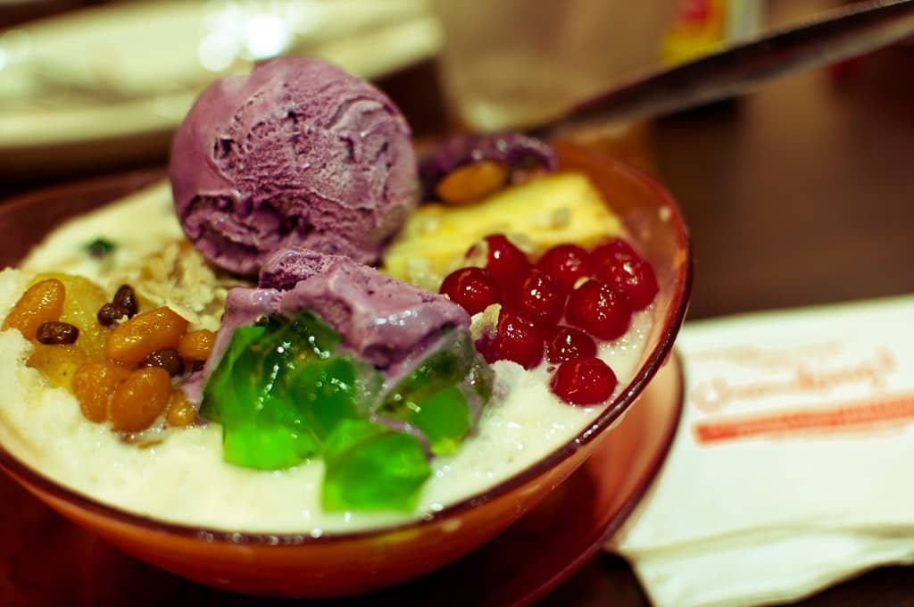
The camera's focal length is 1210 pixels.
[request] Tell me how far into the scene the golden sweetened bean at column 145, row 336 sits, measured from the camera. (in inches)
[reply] 9.2 inches
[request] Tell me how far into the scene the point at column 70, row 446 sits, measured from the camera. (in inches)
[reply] 8.9 inches
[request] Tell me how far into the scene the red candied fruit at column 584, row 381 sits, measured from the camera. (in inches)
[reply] 9.0 inches
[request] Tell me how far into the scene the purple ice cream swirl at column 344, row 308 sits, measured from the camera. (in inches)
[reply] 8.7 inches
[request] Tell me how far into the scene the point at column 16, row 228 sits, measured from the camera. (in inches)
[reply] 12.1 inches
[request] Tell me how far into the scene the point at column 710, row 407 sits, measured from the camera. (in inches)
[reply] 11.6 inches
